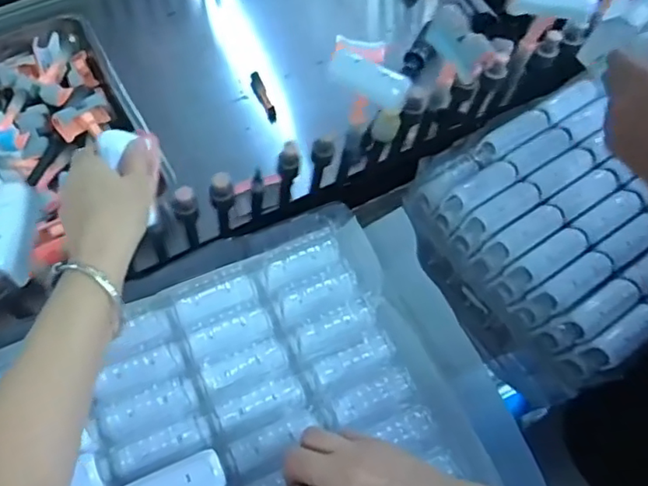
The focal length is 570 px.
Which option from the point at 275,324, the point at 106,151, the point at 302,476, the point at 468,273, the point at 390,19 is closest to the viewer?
the point at 302,476

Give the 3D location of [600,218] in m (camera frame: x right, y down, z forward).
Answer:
(0.268, -0.024, 0.598)

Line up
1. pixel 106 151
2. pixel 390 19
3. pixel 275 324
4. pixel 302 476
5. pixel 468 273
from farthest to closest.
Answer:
pixel 390 19 → pixel 468 273 → pixel 275 324 → pixel 106 151 → pixel 302 476

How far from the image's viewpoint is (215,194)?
1.788 feet

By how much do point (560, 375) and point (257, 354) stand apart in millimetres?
317

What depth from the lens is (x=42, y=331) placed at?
12.38 inches

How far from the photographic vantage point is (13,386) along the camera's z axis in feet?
0.961

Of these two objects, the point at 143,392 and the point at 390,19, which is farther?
the point at 390,19

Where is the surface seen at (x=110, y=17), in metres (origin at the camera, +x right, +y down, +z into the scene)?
(-0.394, -0.417, 1.006)

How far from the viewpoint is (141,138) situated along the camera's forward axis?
44.7 cm

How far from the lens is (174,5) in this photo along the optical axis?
108.0 centimetres

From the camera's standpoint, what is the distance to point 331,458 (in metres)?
0.357

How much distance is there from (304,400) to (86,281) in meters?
0.202

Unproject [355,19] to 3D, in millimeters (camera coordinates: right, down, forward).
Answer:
(63, -474, 1217)

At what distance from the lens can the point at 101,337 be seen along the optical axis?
34.7 centimetres

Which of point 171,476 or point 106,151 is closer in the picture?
point 171,476

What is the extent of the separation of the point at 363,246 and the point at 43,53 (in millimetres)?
625

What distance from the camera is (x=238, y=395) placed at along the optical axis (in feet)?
1.481

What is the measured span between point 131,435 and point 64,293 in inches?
5.85

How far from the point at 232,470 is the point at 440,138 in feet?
1.598

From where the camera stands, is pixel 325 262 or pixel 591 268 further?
pixel 591 268

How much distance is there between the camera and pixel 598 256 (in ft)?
1.905

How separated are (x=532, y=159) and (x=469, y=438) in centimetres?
32.8
